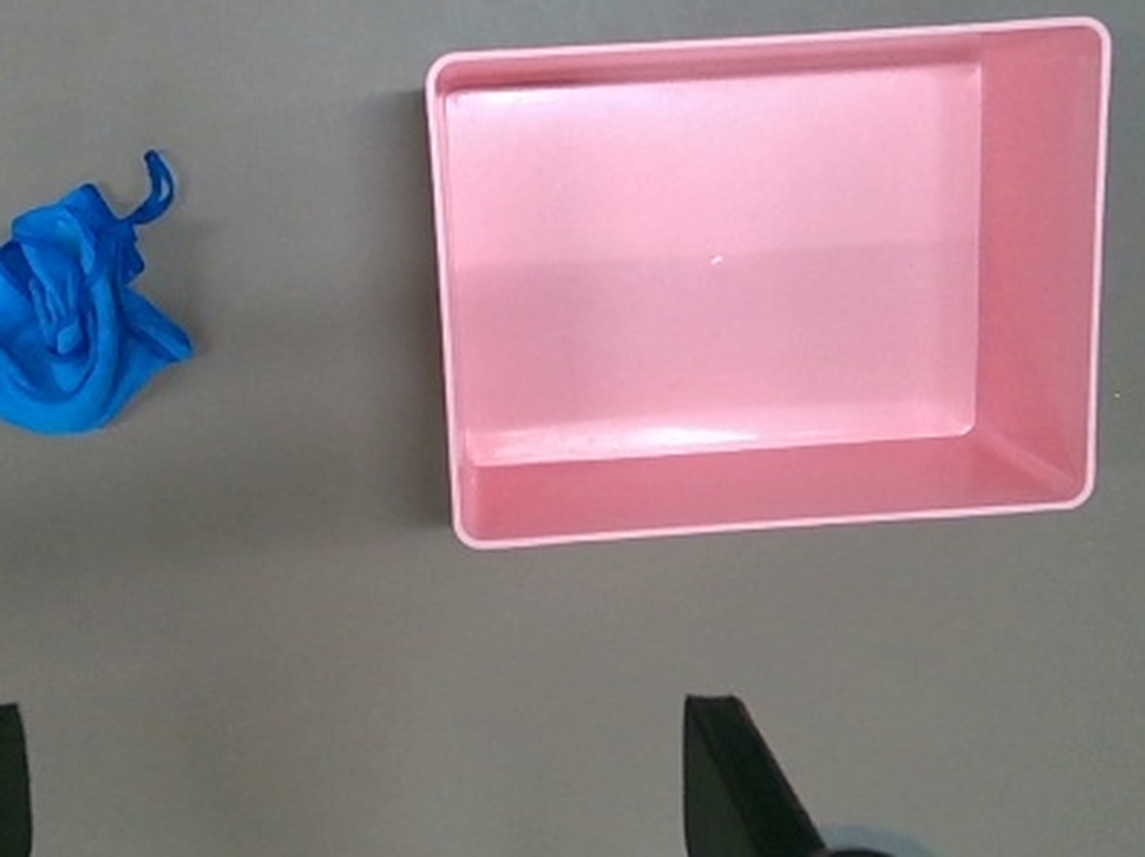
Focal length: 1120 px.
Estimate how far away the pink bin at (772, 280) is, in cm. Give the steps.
Physical span ≈ 33.3 cm
Edge pixels: (440, 302), (1097, 264)
Apparent span = √((1097 - 440)² + (302 - 264)²) = 658 px
Distance = focal length · physical span / apparent span = 1120 · 33.3 / 658 = 56.7 cm
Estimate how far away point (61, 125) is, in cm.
61.2
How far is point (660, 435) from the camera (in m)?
0.65
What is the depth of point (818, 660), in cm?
66.7
